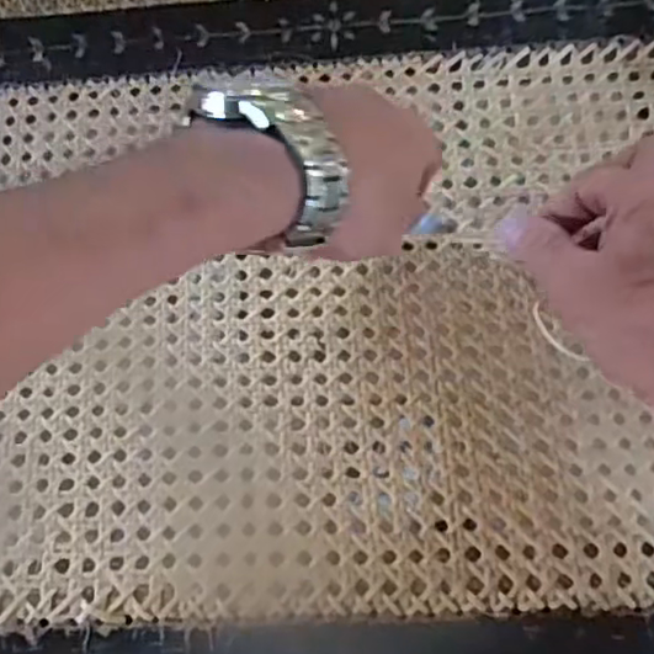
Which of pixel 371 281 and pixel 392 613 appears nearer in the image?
pixel 392 613

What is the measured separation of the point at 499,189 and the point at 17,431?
0.29m

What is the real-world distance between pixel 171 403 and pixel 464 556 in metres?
0.16

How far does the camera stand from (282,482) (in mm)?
371

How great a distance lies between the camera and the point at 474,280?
1.345ft

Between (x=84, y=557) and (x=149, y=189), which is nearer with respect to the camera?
(x=149, y=189)

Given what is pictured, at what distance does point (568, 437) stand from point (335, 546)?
0.12 m

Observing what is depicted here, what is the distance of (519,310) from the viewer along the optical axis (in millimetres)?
404

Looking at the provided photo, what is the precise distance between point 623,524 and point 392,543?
105mm

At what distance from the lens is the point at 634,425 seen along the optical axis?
382 millimetres

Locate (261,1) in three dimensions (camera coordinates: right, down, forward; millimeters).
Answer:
(-39, -194, 446)

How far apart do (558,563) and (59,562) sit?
0.23 metres

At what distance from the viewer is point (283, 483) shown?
37.1cm

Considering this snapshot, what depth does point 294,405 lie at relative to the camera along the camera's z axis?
385mm

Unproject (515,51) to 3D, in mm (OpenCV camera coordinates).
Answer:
(109, -162, 455)

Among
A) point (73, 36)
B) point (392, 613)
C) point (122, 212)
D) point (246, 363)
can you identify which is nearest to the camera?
point (122, 212)

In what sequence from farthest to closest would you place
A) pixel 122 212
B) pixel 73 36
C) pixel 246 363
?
pixel 73 36 > pixel 246 363 > pixel 122 212

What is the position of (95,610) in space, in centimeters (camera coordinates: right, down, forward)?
(-10.8, 13.2, 35.3)

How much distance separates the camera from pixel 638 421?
0.38 m

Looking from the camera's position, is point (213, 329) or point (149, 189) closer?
point (149, 189)

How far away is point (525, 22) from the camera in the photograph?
1.487 feet

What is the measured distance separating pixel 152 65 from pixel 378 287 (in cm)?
19.6

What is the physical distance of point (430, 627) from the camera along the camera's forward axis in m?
0.36
